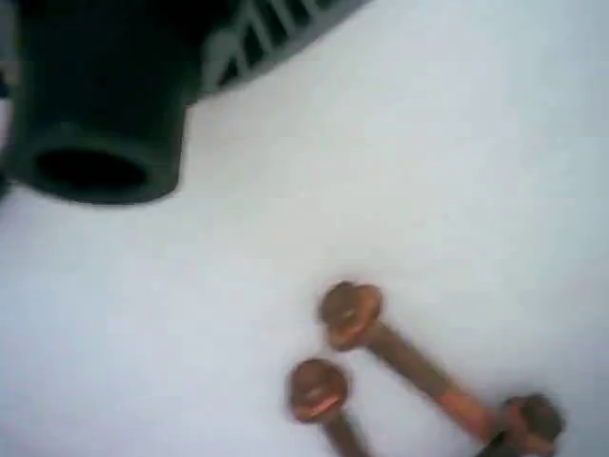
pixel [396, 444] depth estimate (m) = 0.202
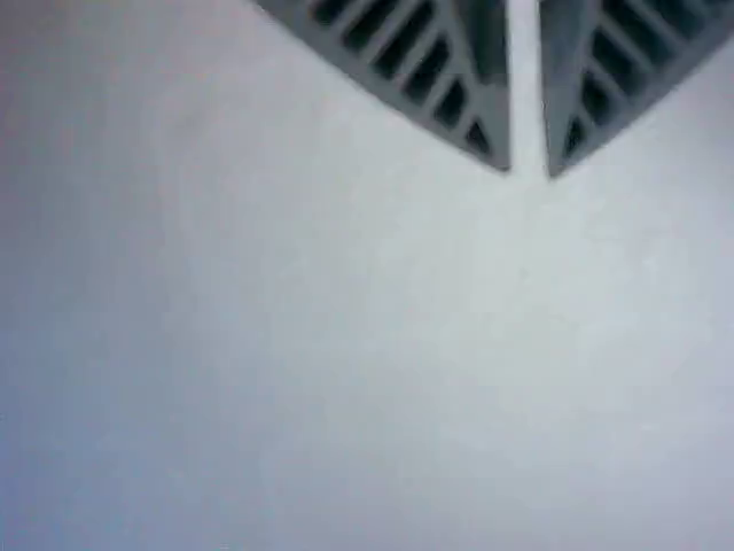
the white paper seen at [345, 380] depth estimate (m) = 0.174
